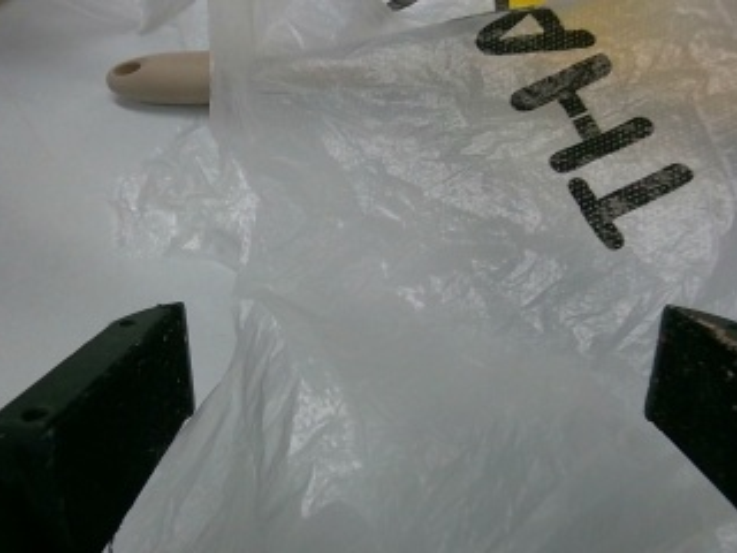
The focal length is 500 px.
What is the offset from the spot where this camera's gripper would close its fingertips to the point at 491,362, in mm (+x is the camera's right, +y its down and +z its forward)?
(26, 18, 32)

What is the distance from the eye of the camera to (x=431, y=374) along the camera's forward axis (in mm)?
132

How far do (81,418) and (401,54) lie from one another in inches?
7.19

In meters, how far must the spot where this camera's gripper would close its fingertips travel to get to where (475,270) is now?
0.054

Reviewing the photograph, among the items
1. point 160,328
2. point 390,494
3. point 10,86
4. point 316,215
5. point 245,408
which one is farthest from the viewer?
point 10,86

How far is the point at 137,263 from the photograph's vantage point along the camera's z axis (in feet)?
0.570

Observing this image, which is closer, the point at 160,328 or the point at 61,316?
the point at 160,328

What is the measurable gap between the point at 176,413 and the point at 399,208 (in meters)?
0.109

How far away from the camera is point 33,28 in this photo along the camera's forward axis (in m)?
0.248

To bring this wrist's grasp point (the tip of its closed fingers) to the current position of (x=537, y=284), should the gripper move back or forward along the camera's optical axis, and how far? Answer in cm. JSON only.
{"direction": "forward", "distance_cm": 4.3}

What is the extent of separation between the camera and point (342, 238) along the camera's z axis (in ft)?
0.554

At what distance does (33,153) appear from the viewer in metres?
0.204

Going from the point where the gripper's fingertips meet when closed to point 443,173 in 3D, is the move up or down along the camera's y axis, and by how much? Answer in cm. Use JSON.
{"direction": "up", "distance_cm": 4.3}

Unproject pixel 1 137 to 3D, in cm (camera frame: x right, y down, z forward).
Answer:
(-15.6, -5.9, 21.1)

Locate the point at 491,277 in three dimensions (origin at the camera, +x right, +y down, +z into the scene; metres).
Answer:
(0.039, 0.000, 0.158)

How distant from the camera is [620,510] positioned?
0.125 m

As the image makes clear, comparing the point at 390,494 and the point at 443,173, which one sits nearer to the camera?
the point at 390,494

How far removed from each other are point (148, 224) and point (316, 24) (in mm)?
117

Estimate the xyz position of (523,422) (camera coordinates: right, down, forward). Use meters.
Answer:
(0.042, 0.040, 0.136)

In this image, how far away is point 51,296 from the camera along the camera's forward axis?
0.169m

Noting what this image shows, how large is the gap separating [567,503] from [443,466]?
3.5cm

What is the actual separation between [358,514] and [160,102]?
182 mm

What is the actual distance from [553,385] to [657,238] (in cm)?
6.3

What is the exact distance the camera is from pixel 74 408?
0.199 ft

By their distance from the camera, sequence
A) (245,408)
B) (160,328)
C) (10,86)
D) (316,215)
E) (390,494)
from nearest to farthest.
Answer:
(160,328) → (390,494) → (245,408) → (316,215) → (10,86)

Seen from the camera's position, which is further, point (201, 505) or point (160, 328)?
point (201, 505)

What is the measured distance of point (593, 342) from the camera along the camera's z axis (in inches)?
5.74
